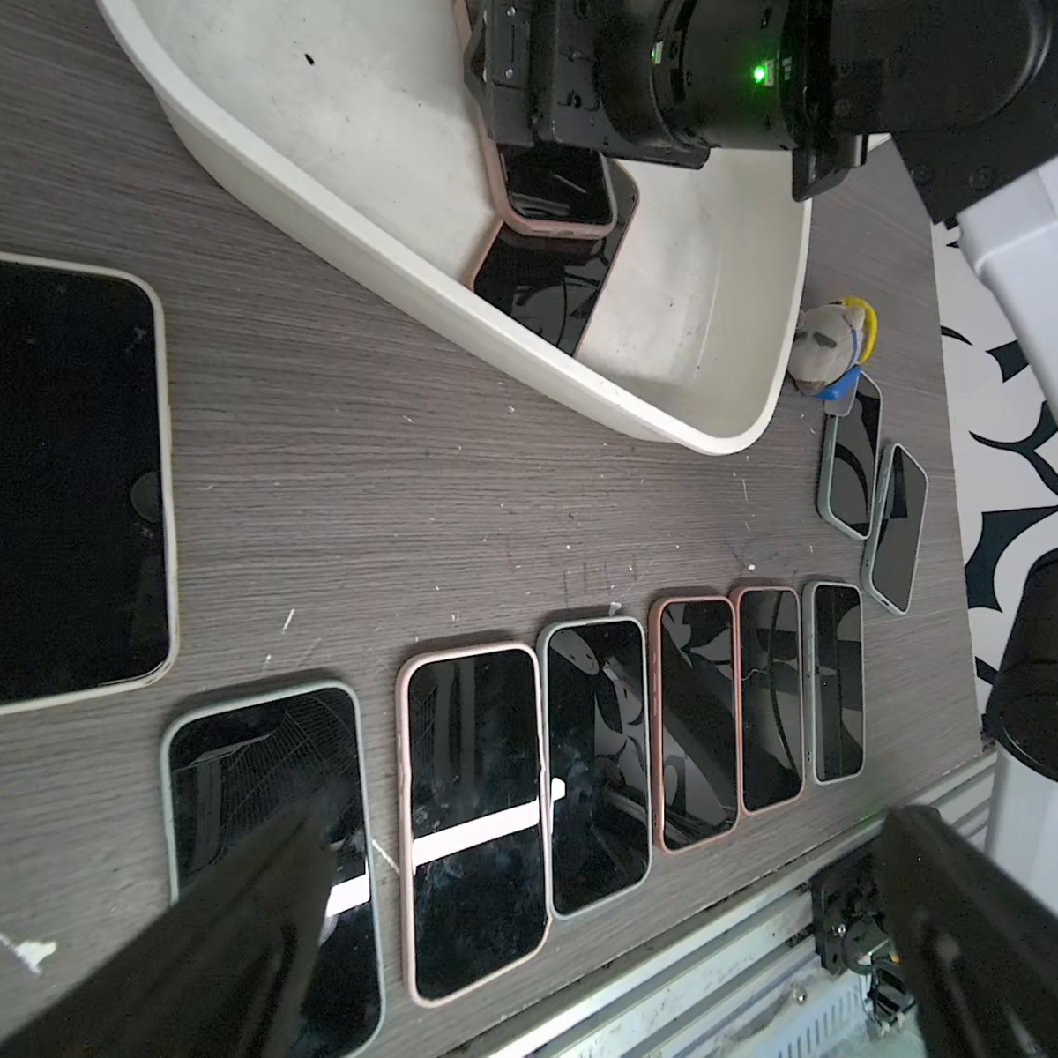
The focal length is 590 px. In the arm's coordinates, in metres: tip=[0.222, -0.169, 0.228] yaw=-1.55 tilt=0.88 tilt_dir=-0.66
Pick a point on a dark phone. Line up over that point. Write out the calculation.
Dark phone: pixel (21, 431)
Going straight down, the gripper lands at: (304, 703)
Error right in the picture: about -0.104 m
Error up in the picture: about 0.098 m
Picture right, in the arm's axes = (cos(yaw), sin(yaw)) = (cos(-1.55), sin(-1.55)) = (0.021, -1.000)
Picture up, in the arm's axes = (-sin(yaw), cos(yaw)) = (1.000, 0.021)
Move = error right * picture right + error up * picture up = -0.104 * (0.021, -1.000) + 0.098 * (1.000, 0.021) = (0.096, 0.106) m
Target = tip + move = (0.222, -0.169) + (0.096, 0.106) = (0.318, -0.063) m
Length of the move = sqrt(0.096^2 + 0.106^2) = 0.143 m
Lined up before moving (within 0.02 m)? 0.143 >= 0.02, so no
